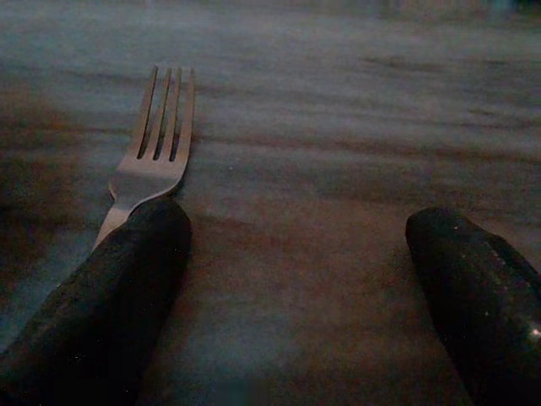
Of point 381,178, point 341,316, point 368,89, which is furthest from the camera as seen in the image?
point 368,89

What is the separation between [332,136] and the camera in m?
0.135

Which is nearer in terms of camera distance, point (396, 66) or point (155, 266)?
point (155, 266)

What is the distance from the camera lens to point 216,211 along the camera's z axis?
0.361ft

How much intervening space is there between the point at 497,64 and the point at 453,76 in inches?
1.31

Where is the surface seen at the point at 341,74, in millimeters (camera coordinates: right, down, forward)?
(35, -61, 167)

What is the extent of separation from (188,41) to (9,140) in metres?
0.098

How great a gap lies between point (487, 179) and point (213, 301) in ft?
0.351

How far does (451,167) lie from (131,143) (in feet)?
0.396

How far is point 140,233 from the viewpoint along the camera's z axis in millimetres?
73

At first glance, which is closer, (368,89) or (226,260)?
(226,260)

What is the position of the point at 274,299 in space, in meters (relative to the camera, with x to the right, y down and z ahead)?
(0.001, 0.027, 0.090)

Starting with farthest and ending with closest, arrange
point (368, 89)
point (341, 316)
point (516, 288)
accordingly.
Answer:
point (368, 89), point (341, 316), point (516, 288)

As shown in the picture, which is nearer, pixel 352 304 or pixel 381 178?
pixel 352 304

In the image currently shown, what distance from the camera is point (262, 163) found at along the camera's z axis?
125mm

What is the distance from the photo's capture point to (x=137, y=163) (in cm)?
11.9

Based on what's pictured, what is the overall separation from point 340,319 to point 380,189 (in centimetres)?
5.1

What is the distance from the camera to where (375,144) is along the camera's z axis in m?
0.134

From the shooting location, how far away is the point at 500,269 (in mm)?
65

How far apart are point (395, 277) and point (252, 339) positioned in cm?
4.4

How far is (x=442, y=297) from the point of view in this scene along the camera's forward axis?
0.076 metres

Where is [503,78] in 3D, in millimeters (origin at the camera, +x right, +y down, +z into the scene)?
(119, -62, 173)

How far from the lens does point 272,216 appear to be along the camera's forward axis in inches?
4.31
